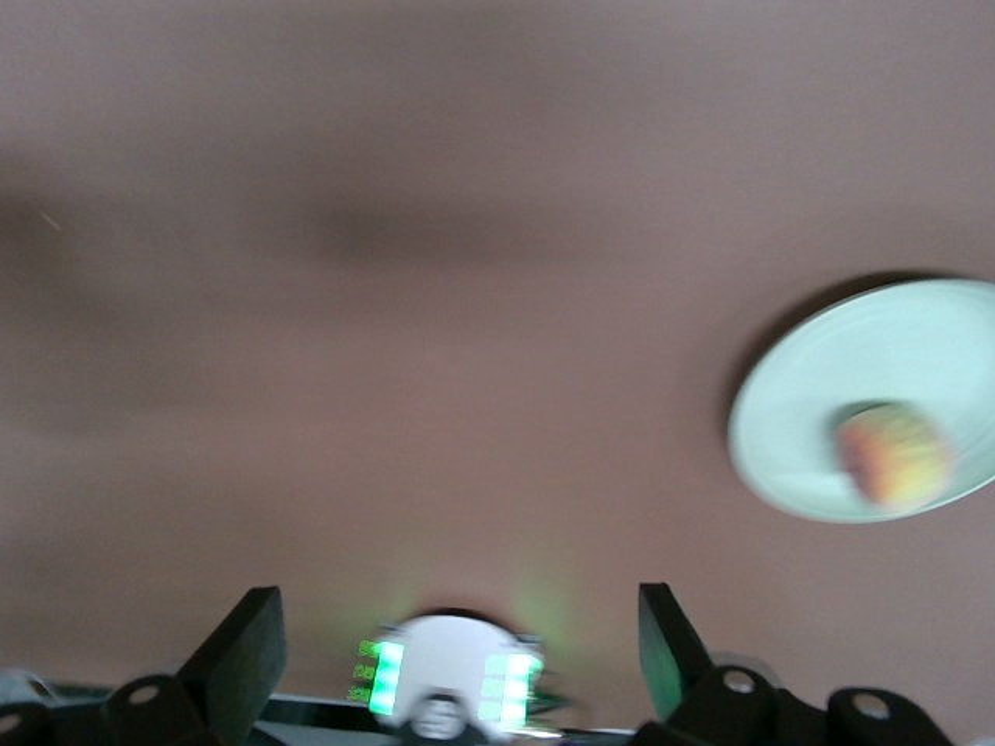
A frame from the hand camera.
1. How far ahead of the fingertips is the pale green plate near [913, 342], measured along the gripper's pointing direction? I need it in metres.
0.274 m along the approach axis.
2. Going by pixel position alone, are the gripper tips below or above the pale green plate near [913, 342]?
The gripper tips appear below the pale green plate near [913, 342] in the frame.
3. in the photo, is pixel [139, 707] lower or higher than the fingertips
Pixel [139, 707] is lower in the photo.
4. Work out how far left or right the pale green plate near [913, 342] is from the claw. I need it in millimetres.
It's 313 mm right.
